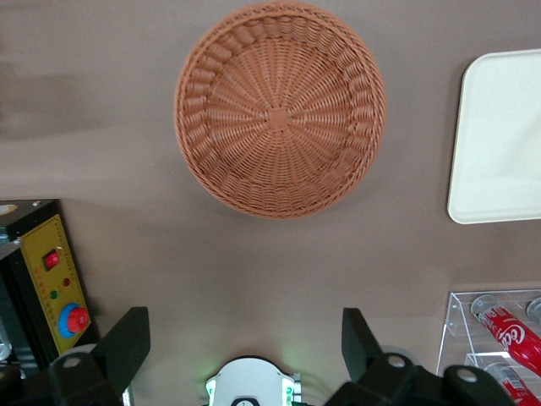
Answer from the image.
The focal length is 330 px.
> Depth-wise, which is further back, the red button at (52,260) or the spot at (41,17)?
The red button at (52,260) is the more distant one.
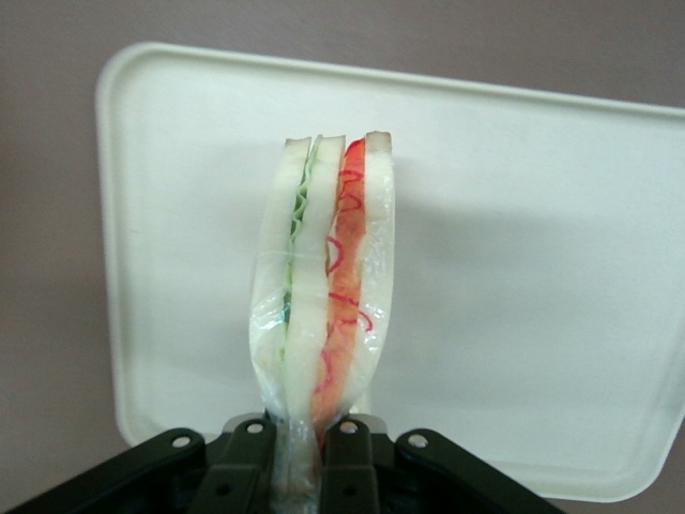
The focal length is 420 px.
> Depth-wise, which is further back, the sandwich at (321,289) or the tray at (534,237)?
The tray is the more distant one.
